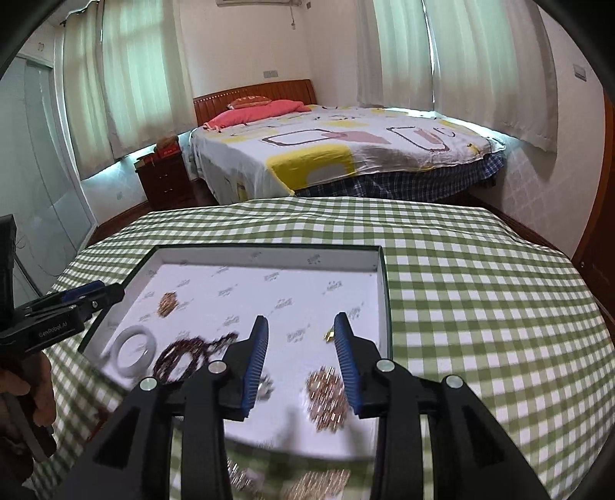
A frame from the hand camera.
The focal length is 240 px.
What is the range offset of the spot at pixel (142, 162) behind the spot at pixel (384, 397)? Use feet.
roughly 5.0ft

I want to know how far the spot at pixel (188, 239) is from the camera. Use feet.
roughly 1.3ft

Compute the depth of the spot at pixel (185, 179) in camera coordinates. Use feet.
roughly 6.2ft

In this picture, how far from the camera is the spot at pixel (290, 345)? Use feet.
roughly 0.7ft

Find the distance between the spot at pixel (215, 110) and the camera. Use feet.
roughly 6.2ft

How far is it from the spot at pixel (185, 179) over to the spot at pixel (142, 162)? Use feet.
roughly 1.5ft

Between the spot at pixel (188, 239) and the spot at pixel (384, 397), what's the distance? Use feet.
roughly 1.3ft

